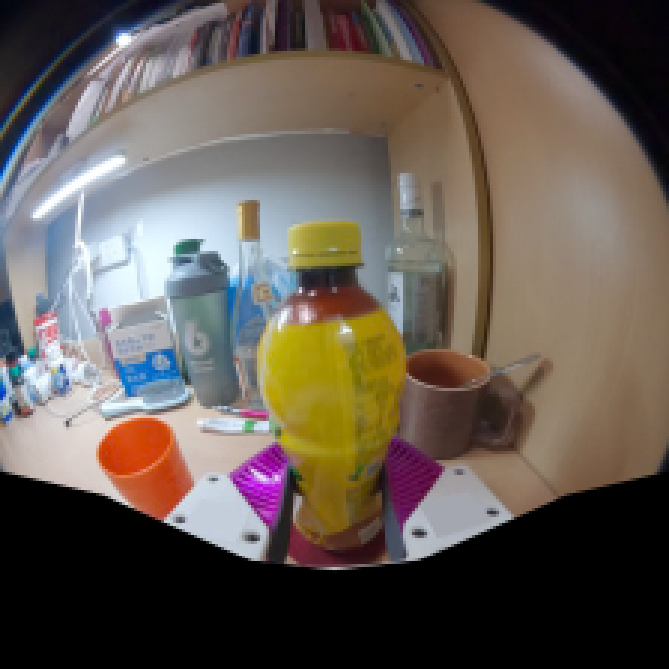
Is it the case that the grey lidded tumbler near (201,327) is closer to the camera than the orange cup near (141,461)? No.
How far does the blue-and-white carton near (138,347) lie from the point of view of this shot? About 34.6 centimeters from the camera.
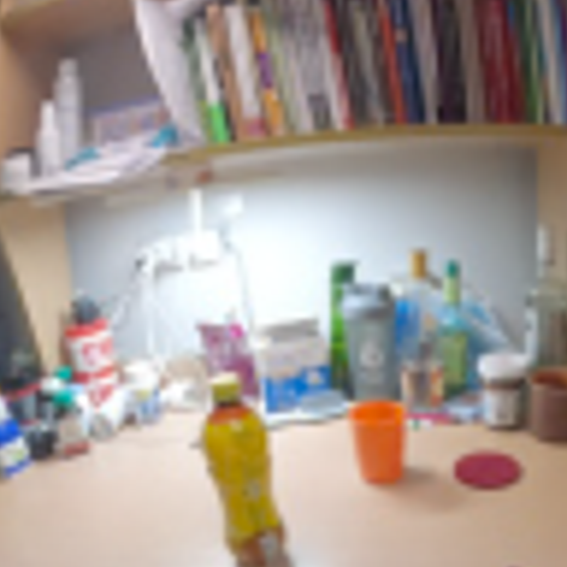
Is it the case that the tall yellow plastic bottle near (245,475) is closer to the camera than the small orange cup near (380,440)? Yes.
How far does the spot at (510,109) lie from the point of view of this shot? About 71.2 centimeters from the camera.
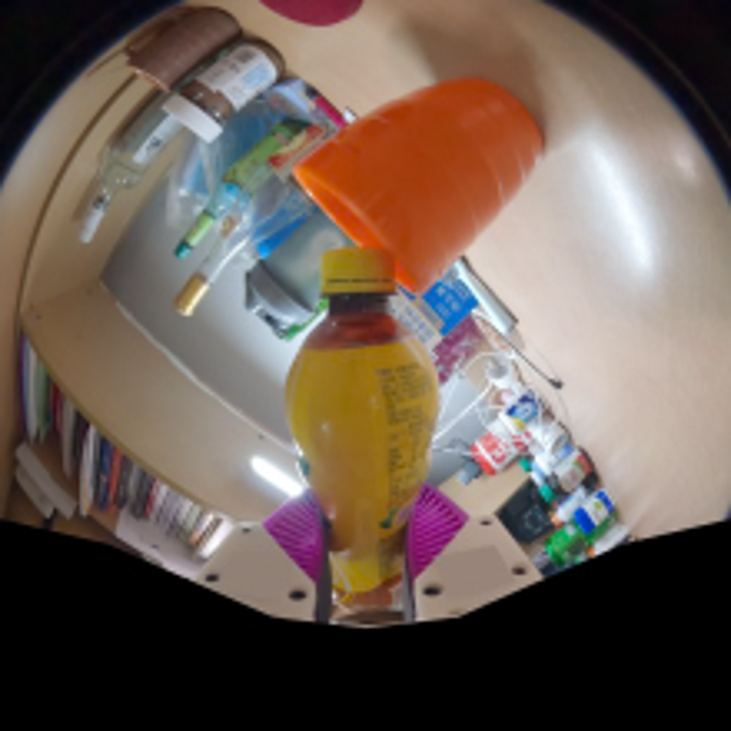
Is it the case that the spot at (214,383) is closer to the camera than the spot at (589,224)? No.
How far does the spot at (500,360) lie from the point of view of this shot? About 49.7 centimeters from the camera.
